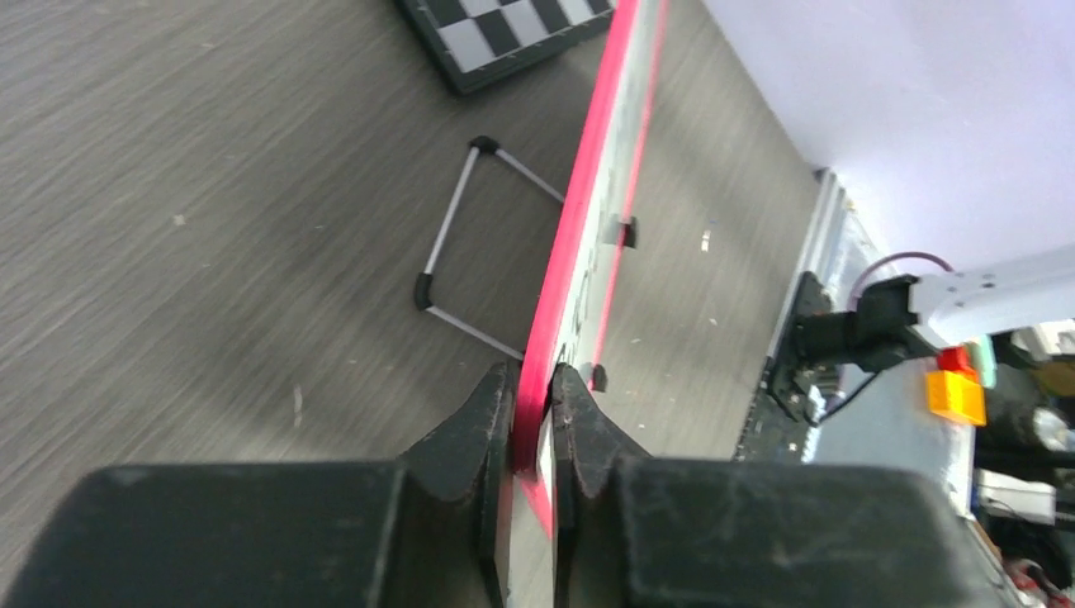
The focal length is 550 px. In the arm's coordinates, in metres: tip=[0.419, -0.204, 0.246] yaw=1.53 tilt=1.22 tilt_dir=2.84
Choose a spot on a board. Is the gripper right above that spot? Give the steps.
Board: at (614, 114)
Going straight down, the gripper lands at: (315, 419)
Gap right in the picture ≈ 0.019 m
Gap up in the picture ≈ 0.078 m
Picture right, in the arm's axes = (cos(yaw), sin(yaw)) = (cos(1.53), sin(1.53)) = (0.041, 0.999)
Picture up, in the arm's axes = (-sin(yaw), cos(yaw)) = (-0.999, 0.041)
Move = gap right · picture right + gap up · picture up = 0.019 · (0.041, 0.999) + 0.078 · (-0.999, 0.041) = (-0.077, 0.022) m
Goal = tip + move = (0.419, -0.204) + (-0.077, 0.022) = (0.342, -0.182) m
Length of the move = √((-0.077)² + 0.022²) = 0.080 m
Lined up (within 0.02 m)? 0.080 ≥ 0.02, so no
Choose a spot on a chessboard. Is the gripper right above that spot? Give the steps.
Chessboard: at (487, 38)
Going straight down, the gripper lands at: (315, 419)
Gap right in the picture ≈ 0.092 m
Gap up in the picture ≈ 0.300 m
Picture right, in the arm's axes = (cos(yaw), sin(yaw)) = (cos(1.53), sin(1.53)) = (0.041, 0.999)
Picture up, in the arm's axes = (-sin(yaw), cos(yaw)) = (-0.999, 0.041)
Move = gap right · picture right + gap up · picture up = 0.092 · (0.041, 0.999) + 0.300 · (-0.999, 0.041) = (-0.296, 0.104) m
Goal = tip + move = (0.419, -0.204) + (-0.296, 0.104) = (0.123, -0.100) m
Length of the move = √((-0.296)² + 0.104²) = 0.314 m
Lined up (within 0.02 m)? 0.314 ≥ 0.02, so no
